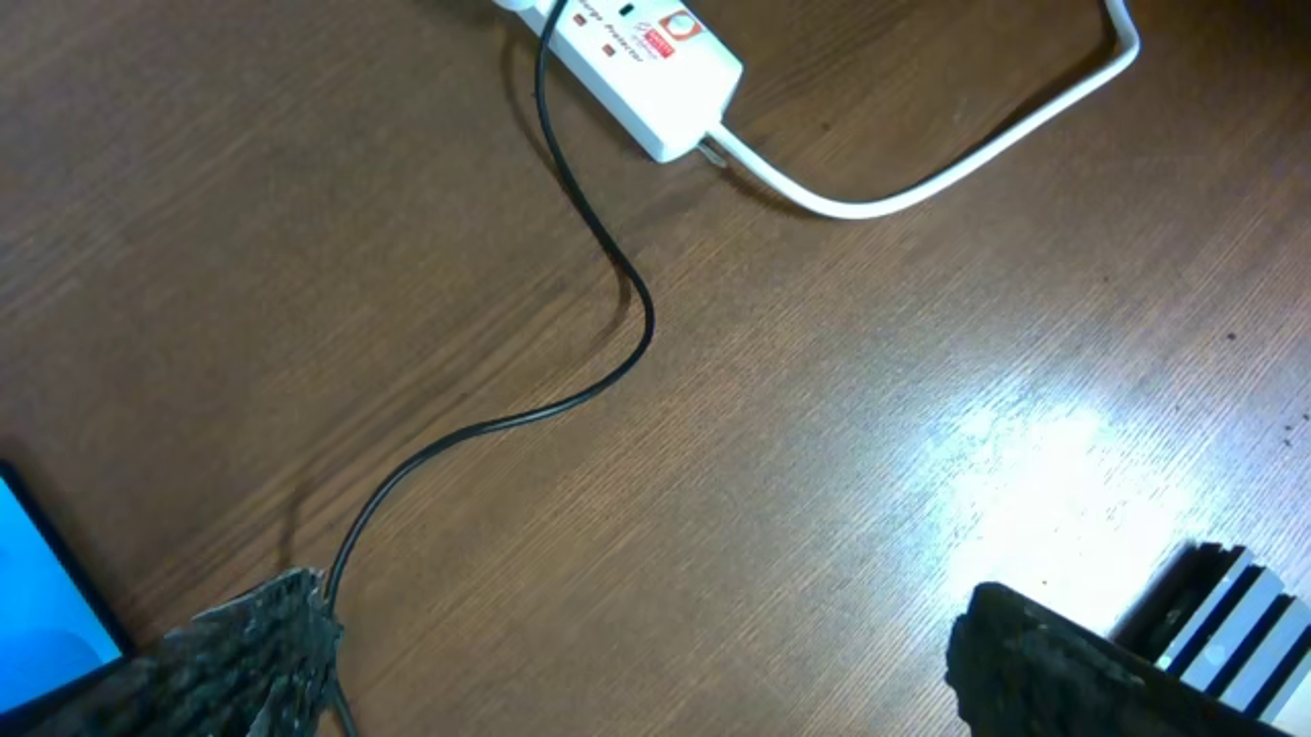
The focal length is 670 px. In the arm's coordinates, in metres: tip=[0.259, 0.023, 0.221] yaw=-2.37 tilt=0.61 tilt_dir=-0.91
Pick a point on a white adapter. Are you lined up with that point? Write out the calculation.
White adapter: pixel (640, 48)
Where the gripper would land, going straight down: (614, 522)
Offset right in the picture ≈ 0.008 m
Offset up in the picture ≈ 0.238 m
Picture right, in the arm's axes = (cos(yaw), sin(yaw)) = (cos(-2.37), sin(-2.37)) = (-0.717, -0.697)
Picture up, in the arm's axes = (-sin(yaw), cos(yaw)) = (0.697, -0.717)
Move = offset right × picture right + offset up × picture up = 0.008 × (-0.717, -0.697) + 0.238 × (0.697, -0.717) = (0.160, -0.176) m
New position = tip + move = (0.259, 0.023) + (0.160, -0.176) = (0.419, -0.153) m
Distance to move = √(0.160² + (-0.176)²) = 0.238 m
Lined up (within 0.02 m)? 0.238 ≥ 0.02, so no
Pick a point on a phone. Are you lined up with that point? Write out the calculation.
Phone: pixel (66, 641)
Where the gripper would land, going straight down: (614, 522)
Offset right in the picture ≈ -0.240 m
Offset up in the picture ≈ -0.052 m
Picture right, in the arm's axes = (cos(yaw), sin(yaw)) = (cos(-2.37), sin(-2.37)) = (-0.717, -0.697)
Picture up, in the arm's axes = (-sin(yaw), cos(yaw)) = (0.697, -0.717)
Move = offset right × picture right + offset up × picture up = -0.240 × (-0.717, -0.697) + (-0.052) × (0.697, -0.717) = (0.136, 0.205) m
New position = tip + move = (0.259, 0.023) + (0.136, 0.205) = (0.395, 0.228) m
Distance to move = √(0.136² + 0.205²) = 0.246 m
Lined up (within 0.02 m)? 0.246 ≥ 0.02, so no
